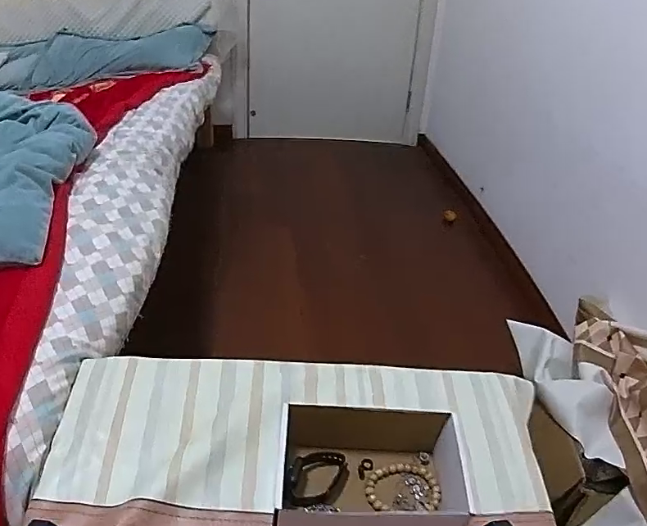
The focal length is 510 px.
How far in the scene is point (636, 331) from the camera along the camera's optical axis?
3.205ft

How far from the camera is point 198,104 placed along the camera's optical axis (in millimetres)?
1558

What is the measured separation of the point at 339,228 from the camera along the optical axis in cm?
183.3

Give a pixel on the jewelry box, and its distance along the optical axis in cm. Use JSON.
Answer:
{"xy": [373, 478], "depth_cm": 49.3}

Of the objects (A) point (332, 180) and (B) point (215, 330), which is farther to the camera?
(A) point (332, 180)

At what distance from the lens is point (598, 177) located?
120.1cm

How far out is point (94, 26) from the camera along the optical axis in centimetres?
192.9

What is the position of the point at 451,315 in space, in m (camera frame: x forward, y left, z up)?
(1.497, -0.391, -0.147)

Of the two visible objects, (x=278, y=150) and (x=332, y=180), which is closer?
(x=332, y=180)

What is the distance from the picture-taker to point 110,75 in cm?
170.3

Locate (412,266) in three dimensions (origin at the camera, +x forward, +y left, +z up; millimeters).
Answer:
(1682, -298, -6)

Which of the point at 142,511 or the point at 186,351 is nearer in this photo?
the point at 142,511

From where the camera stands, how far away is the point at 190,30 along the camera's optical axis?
1.931 m

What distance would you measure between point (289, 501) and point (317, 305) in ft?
3.317

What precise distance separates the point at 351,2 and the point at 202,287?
159.2cm

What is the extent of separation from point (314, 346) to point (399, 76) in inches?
65.85

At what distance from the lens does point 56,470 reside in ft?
1.488

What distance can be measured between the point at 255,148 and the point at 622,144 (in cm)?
171.6
